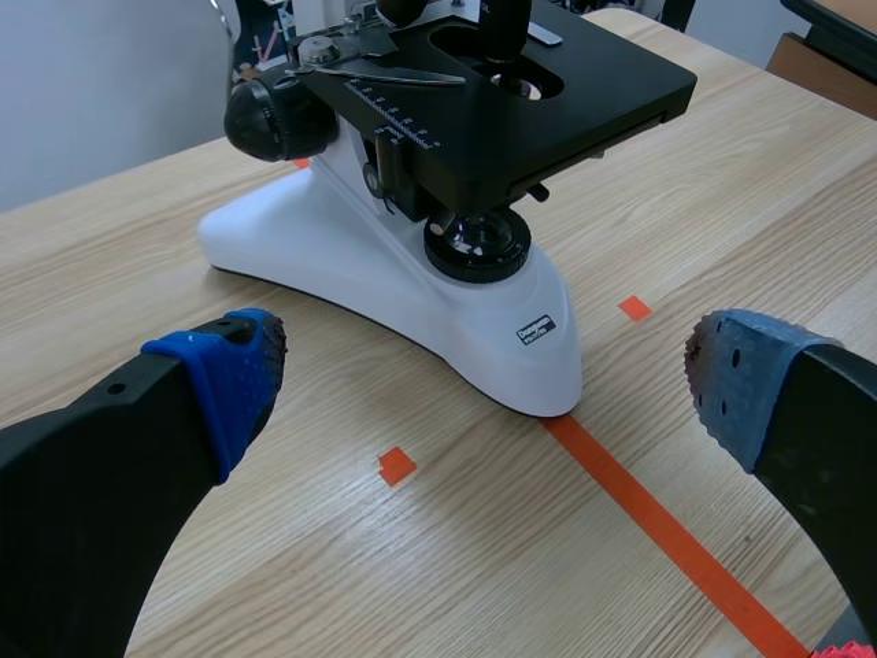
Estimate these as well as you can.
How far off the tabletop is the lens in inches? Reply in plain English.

The lens's height over the tabletop is 11.9 in.

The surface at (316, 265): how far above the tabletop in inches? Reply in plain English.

Measured up from the tabletop, the surface at (316, 265) is at 1.9 in.

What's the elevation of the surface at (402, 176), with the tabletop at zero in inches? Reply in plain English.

The surface at (402, 176) is 6.7 in above the tabletop.

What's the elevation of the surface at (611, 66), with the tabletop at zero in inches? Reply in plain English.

Measured up from the tabletop, the surface at (611, 66) is at 7.5 in.

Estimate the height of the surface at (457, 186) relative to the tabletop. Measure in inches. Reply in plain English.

Relative to the tabletop, the height of the surface at (457, 186) is 7.2 in.

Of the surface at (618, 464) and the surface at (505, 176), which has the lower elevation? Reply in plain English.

Of the surface at (618, 464) and the surface at (505, 176), the surface at (618, 464) is lower.

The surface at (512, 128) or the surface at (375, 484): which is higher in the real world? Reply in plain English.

The one that's higher is the surface at (512, 128).

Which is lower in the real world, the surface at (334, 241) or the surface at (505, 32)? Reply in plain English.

The one that's lower is the surface at (334, 241).

